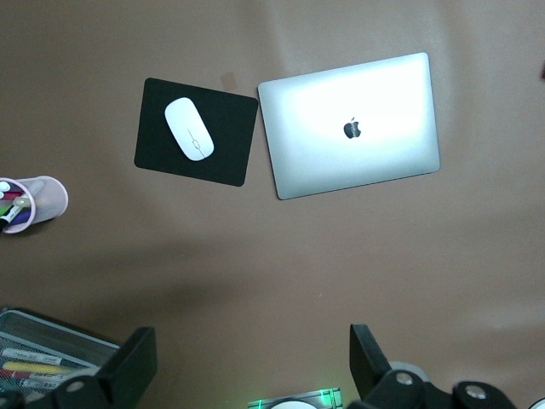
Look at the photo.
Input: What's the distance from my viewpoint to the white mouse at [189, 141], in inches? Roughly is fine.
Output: Approximately 23in.
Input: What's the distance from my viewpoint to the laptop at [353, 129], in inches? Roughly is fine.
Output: Approximately 23in.
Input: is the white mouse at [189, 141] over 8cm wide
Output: Nope.
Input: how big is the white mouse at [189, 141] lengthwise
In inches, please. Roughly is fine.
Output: Approximately 4in.
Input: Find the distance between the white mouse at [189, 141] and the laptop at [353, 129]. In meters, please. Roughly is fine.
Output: Approximately 0.29m.
